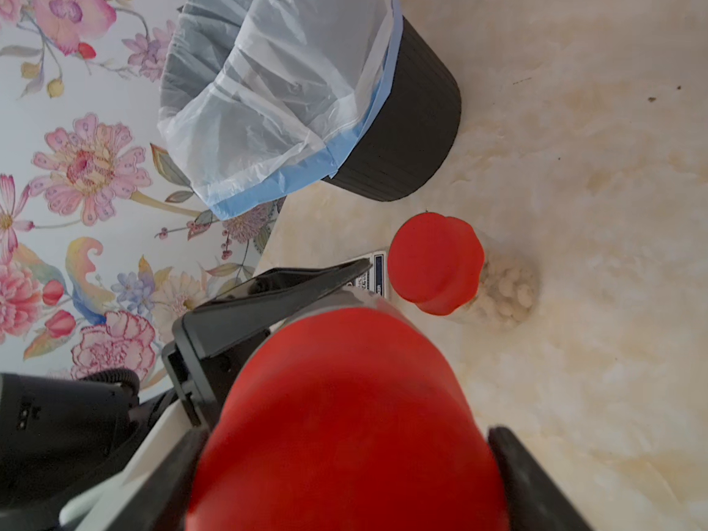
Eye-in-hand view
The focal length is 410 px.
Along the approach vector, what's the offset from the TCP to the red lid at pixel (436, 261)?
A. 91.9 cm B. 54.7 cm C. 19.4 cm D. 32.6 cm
C
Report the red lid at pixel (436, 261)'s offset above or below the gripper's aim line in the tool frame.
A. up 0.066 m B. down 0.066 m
B
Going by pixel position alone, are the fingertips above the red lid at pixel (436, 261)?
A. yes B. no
B
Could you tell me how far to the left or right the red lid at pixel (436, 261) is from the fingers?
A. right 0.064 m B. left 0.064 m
A
